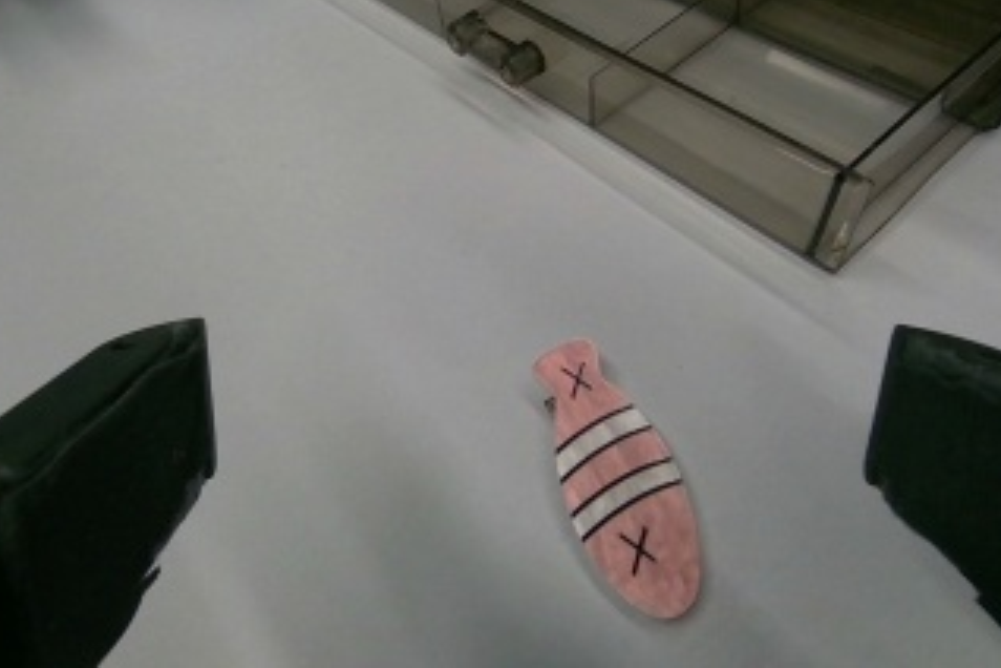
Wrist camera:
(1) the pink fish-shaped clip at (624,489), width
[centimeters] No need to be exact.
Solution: Close to 2 centimeters.
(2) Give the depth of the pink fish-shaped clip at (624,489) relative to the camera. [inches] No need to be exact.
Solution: Approximately 5 inches.
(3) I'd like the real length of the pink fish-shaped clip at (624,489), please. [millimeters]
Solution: I'd guess 57 millimeters.
